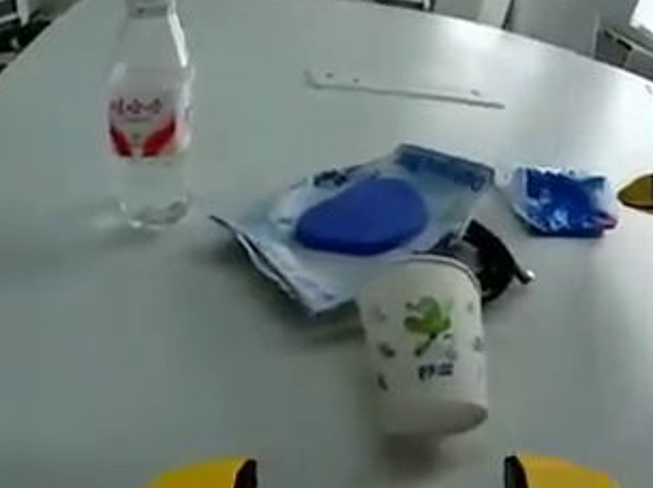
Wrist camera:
Suppose a depth sensor read the large blue packet seen at (358,215) as exactly as far away as the paper cup, and the reading for the paper cup was accurate. Was the reading for the large blue packet seen at (358,215) too high or too low?
A. too high
B. too low
B. too low
In a mirrored copy of the camera image, which side of the small blue packet seen at (557,200) would the paper cup appear on: right or left?
A. right
B. left
A. right
Which way do you tap the thin white strip, left or right in this view, to close the gap between it and the small blue packet seen at (557,200)?
A. right
B. left
A. right
If the robot collected items in top-down order as shown in the photo, which of the large blue packet seen at (358,215) or the thin white strip would be collected earlier?
A. the large blue packet
B. the thin white strip
B. the thin white strip
